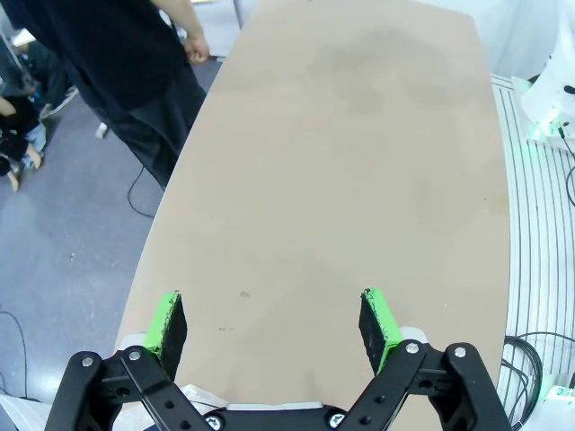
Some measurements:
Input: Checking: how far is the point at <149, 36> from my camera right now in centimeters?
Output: 66.6 centimeters
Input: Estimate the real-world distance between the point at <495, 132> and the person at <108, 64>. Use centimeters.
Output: 87.1 centimeters
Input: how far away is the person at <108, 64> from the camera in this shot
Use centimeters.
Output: 64.4 centimeters
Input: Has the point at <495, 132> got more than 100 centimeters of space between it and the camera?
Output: no
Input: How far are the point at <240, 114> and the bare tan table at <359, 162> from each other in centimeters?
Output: 24.2 centimeters
